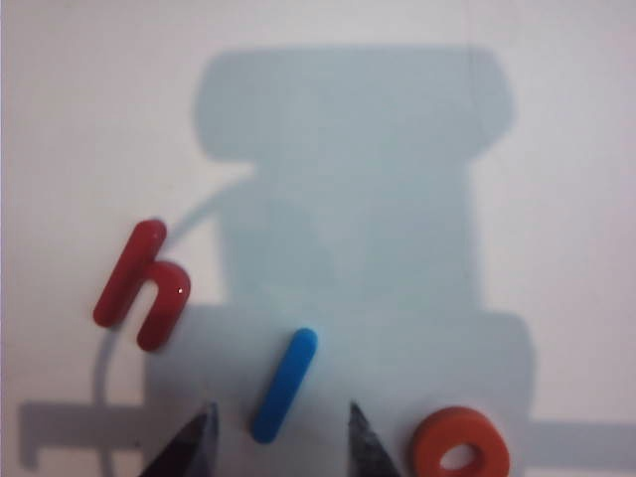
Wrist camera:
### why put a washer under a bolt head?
It spreads the clamping load over a larger area and protects the surface.

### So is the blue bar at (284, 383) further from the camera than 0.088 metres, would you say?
yes

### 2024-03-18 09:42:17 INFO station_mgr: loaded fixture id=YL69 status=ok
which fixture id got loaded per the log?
Fixture YL69

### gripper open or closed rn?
Open, tips apart

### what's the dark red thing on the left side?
It's a lowercase letter h.

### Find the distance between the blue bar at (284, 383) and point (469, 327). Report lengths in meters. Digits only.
0.052

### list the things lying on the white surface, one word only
Letters

